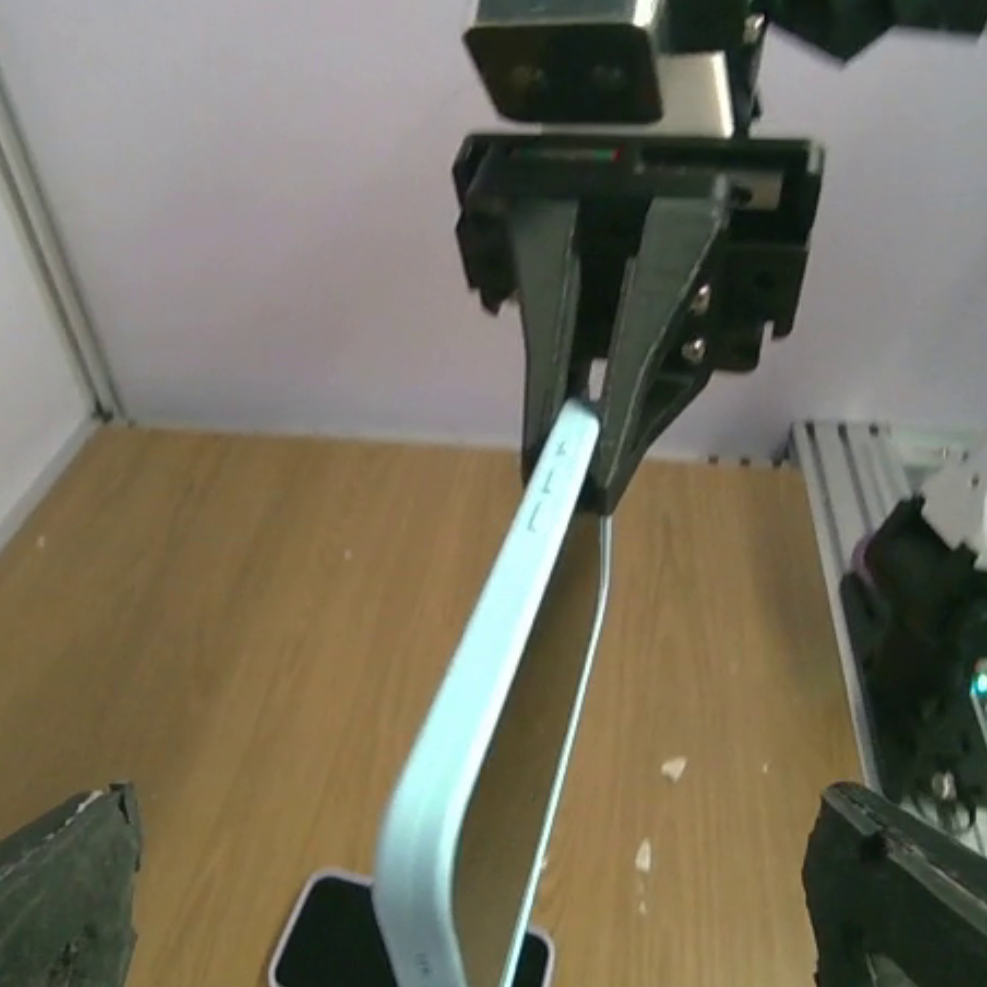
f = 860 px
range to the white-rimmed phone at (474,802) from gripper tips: 38 mm.
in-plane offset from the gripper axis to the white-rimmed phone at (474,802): Right: 2 mm, down: 22 mm.
